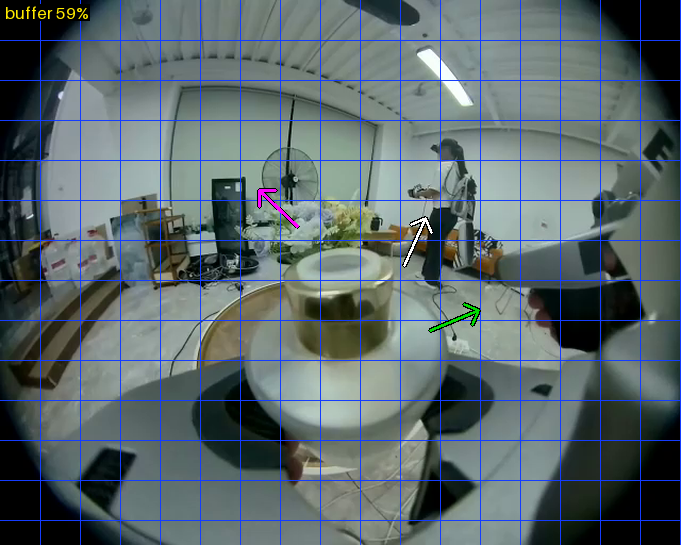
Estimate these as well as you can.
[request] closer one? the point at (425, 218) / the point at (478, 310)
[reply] The closer one is the point at (478, 310).
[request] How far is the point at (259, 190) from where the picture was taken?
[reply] I'd estimate 2.05 m.
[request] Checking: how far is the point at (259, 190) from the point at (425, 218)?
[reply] About 3.27 m, straight-line.
